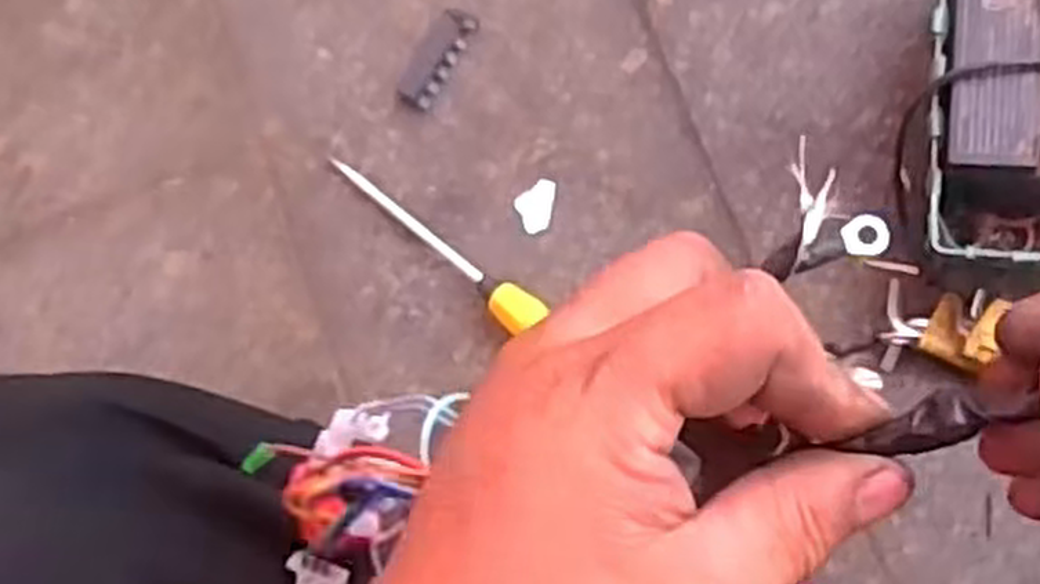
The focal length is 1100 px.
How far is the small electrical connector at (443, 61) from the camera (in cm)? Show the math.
Edge pixels: (465, 11), (406, 109)
True size ≈ 8.6 cm
Apparent size = √((465 - 406)² + (109 - 11)²) = 114 px
Distance from the camera = focal length × true size / apparent size = 1100 × 8.6 / 114 = 83.0 cm
